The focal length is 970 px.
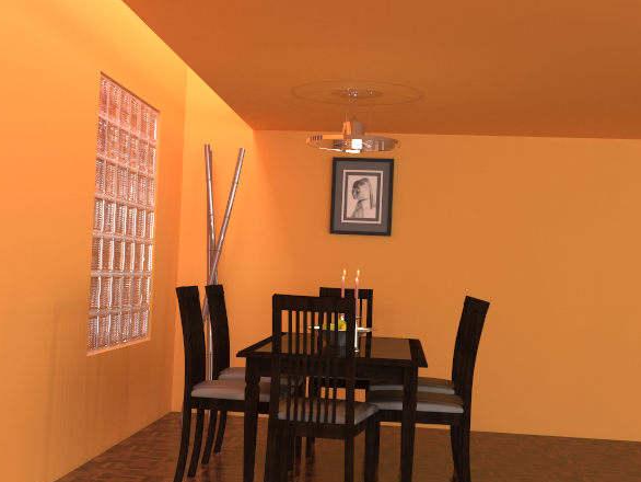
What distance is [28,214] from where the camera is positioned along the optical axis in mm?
3442

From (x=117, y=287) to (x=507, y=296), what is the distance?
231 centimetres

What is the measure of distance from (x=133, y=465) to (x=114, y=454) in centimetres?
26

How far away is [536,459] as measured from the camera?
4.86 m

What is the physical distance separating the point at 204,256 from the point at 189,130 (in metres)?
0.77

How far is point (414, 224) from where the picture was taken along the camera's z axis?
226 inches

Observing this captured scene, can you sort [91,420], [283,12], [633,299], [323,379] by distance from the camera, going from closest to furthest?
[283,12] < [91,420] < [323,379] < [633,299]

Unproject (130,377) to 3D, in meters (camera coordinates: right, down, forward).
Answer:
(-0.96, 0.69, 4.88)

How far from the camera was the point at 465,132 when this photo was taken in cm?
560

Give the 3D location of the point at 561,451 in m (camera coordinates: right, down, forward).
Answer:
(1.25, 1.10, 5.12)

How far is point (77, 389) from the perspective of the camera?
4.05 m

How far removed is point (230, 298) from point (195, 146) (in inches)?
37.2

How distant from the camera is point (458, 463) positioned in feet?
12.9

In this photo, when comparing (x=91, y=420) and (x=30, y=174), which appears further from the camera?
(x=91, y=420)

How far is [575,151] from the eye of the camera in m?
5.68

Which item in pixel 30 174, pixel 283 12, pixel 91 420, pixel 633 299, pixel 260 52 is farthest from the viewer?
pixel 633 299

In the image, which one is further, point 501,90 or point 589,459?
point 589,459

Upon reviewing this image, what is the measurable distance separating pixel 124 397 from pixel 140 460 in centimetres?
53

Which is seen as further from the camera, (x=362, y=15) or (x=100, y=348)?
(x=100, y=348)

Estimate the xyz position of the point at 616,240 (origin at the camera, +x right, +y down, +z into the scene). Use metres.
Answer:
(1.69, 0.00, 5.64)

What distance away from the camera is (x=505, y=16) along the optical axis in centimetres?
312

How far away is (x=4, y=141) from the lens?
10.5 feet

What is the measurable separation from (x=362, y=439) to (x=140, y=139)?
1959mm
